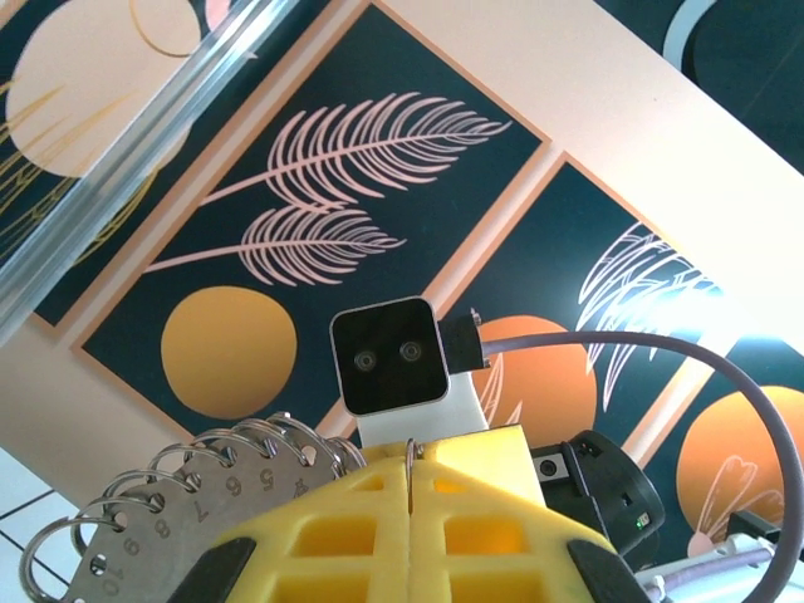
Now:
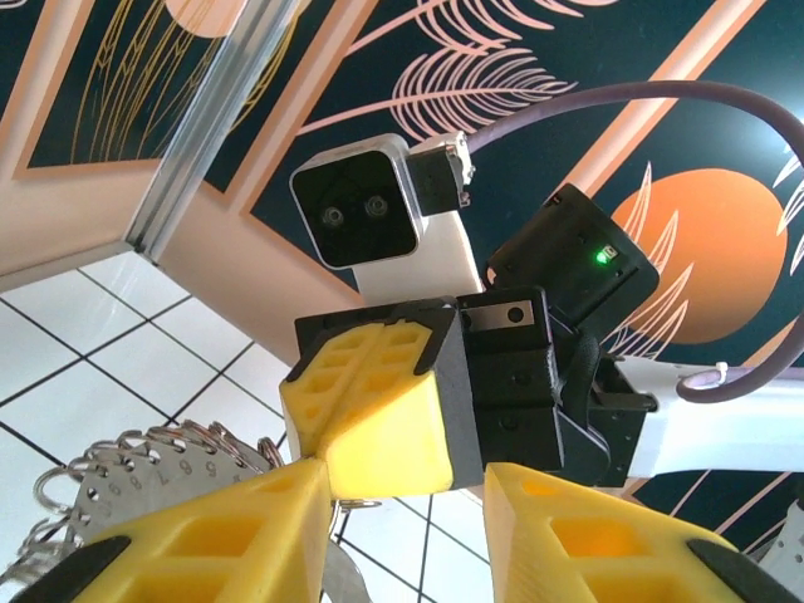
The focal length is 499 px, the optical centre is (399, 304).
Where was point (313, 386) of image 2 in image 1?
moved
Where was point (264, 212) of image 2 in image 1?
[99, 348]
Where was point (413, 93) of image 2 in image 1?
[261, 241]
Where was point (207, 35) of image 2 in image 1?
[59, 173]
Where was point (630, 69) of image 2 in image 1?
[448, 232]
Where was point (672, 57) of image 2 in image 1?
[480, 225]
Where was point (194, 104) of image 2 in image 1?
[35, 235]
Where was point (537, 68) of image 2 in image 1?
[371, 226]
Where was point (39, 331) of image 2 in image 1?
out of view
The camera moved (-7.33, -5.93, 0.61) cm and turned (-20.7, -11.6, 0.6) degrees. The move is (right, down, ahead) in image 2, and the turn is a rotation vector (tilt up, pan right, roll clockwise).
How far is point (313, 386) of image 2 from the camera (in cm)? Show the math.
Same point in image 1: it moved, so can't triangulate
Depth ≈ 15.1 cm
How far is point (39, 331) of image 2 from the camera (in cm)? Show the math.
Same point in image 1: out of view, so can't triangulate
Depth ≈ 45.7 cm
